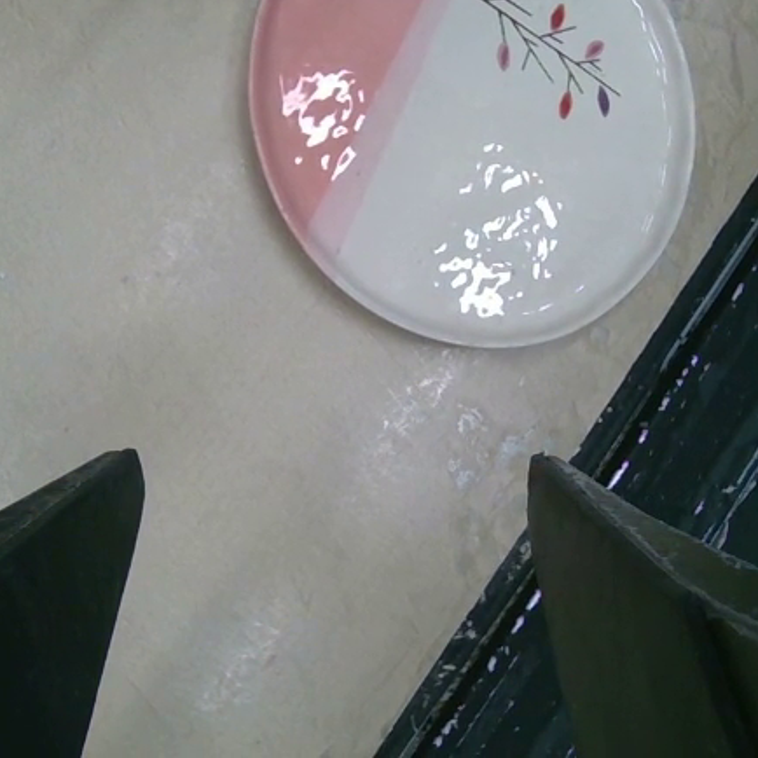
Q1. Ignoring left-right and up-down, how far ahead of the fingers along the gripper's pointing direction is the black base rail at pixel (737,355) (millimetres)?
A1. Approx. 165 mm

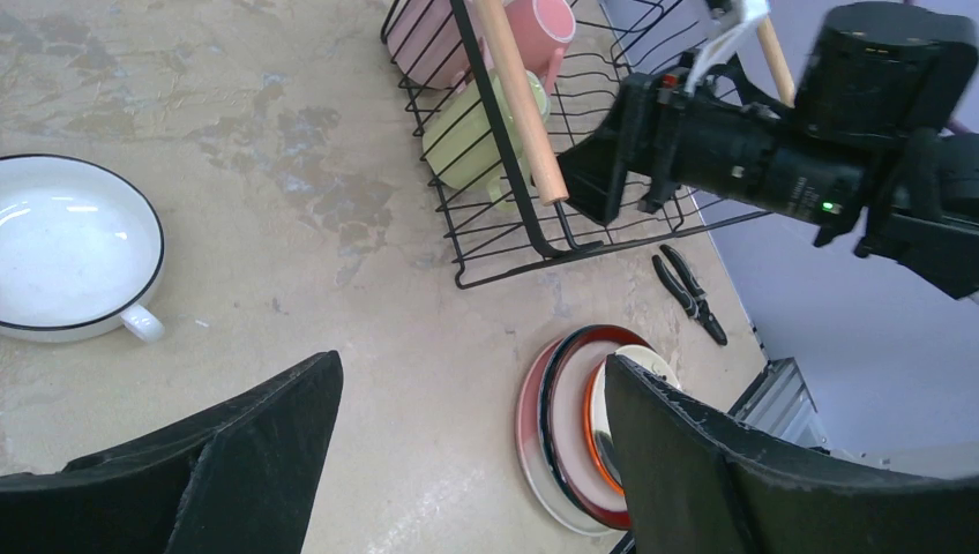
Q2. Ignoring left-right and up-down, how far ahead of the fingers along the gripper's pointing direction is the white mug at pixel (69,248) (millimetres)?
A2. Approx. 146 mm

